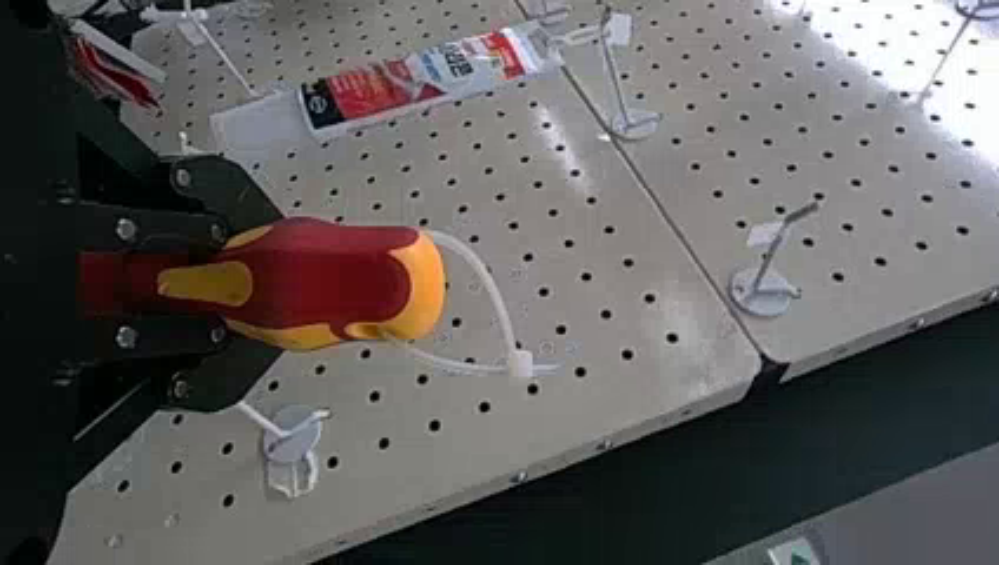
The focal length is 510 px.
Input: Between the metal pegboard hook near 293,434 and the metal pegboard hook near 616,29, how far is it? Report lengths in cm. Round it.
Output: 31
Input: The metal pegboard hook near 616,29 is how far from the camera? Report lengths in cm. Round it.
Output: 32
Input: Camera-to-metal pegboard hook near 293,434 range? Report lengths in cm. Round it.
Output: 28
